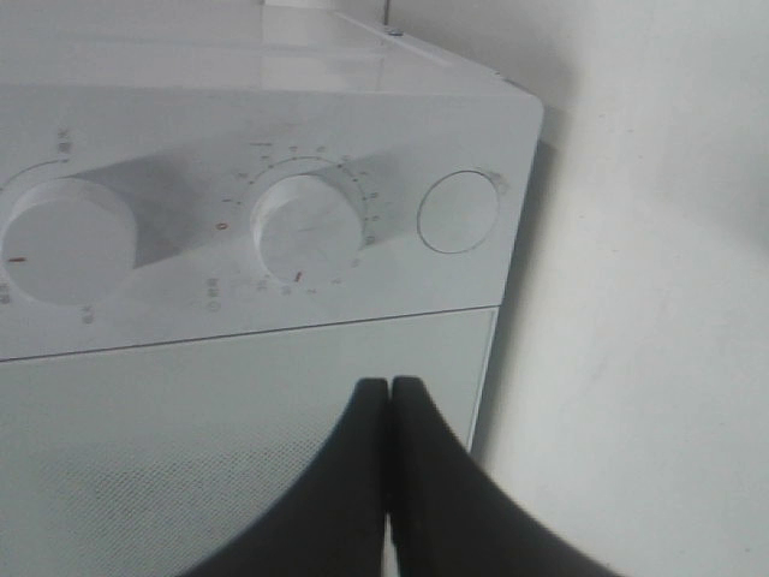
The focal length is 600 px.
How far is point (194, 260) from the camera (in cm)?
21.1
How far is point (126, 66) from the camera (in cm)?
20.3
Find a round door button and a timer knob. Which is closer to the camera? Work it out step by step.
Round door button: at (457, 213), depth ≈ 23.6 cm
Timer knob: at (310, 230), depth ≈ 20.2 cm
Comparison: 20.2 < 23.6
Closer to the camera: timer knob
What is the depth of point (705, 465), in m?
0.19
